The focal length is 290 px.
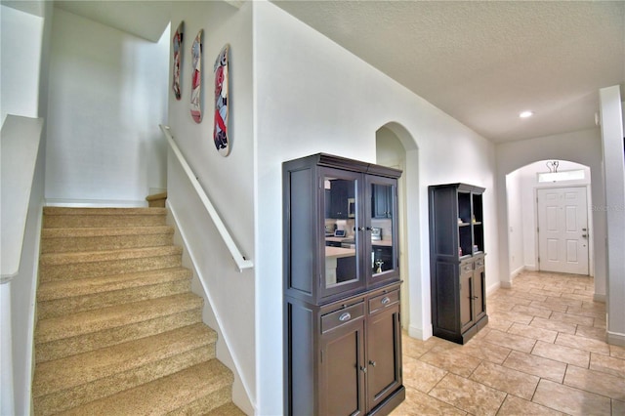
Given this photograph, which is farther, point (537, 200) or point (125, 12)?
point (537, 200)

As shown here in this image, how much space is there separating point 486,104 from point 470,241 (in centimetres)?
180

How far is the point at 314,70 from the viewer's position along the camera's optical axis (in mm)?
2240

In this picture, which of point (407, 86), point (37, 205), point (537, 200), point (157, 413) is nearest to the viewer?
point (157, 413)

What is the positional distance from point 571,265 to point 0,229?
903 centimetres

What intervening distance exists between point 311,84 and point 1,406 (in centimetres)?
229

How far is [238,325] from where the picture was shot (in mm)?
1983

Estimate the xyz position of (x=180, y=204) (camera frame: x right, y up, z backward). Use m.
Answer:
(-1.36, 0.04, -2.95)

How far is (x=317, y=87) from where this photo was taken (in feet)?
7.38

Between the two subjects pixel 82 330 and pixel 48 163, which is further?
pixel 48 163

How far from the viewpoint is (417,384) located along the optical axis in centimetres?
251

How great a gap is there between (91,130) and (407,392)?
4609 mm

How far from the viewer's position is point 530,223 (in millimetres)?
7117

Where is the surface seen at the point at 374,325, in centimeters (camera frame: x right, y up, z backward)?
(45, -86, -209)

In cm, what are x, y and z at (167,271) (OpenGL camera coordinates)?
(-131, -58, -259)

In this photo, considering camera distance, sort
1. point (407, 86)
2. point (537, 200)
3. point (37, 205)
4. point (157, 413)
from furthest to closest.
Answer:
point (537, 200), point (407, 86), point (37, 205), point (157, 413)

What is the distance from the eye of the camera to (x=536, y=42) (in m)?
2.42

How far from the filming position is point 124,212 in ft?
9.94

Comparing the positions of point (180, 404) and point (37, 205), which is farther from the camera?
point (37, 205)

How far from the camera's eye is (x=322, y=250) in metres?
1.75

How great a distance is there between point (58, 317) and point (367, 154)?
8.88 ft

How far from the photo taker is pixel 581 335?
342 centimetres

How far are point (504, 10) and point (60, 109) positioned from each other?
464cm
